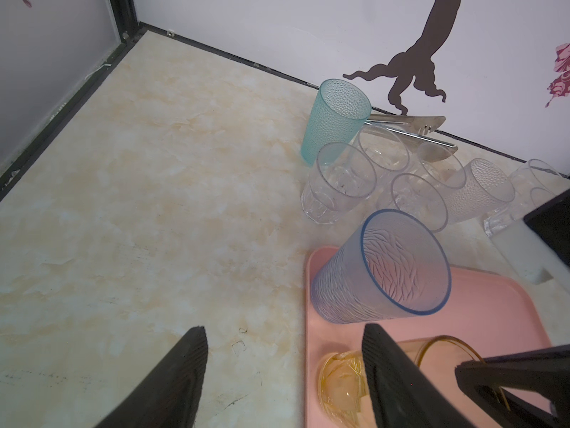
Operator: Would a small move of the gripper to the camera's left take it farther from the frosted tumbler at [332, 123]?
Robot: yes
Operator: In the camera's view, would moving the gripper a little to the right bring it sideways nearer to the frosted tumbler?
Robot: yes
